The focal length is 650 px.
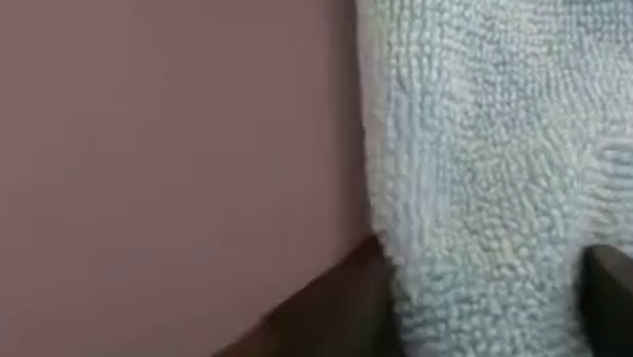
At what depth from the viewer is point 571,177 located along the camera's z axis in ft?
0.345

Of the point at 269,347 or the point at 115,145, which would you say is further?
the point at 115,145

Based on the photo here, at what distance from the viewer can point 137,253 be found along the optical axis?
0.113 m

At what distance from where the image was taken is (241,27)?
12.5 cm

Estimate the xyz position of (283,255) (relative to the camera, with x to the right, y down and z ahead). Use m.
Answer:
(-0.005, 0.013, 0.114)

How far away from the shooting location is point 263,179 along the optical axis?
0.118 m

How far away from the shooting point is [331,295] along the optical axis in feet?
0.273

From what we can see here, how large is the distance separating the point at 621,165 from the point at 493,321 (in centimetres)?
3.7

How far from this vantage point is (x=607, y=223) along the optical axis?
0.105 m

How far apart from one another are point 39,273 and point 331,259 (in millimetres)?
46

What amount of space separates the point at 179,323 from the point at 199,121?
3.5 cm

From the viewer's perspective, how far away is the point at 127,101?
12.0 cm

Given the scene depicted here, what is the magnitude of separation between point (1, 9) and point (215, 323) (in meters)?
0.067

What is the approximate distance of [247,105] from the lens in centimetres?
12.1

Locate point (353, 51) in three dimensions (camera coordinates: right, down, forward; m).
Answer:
(0.007, -0.025, 0.125)

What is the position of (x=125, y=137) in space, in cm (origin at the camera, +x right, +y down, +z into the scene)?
(-3.2, -0.7, 11.8)

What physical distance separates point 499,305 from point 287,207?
41 millimetres

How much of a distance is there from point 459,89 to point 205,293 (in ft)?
0.180

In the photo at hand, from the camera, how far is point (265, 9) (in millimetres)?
127

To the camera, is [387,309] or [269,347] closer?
[269,347]
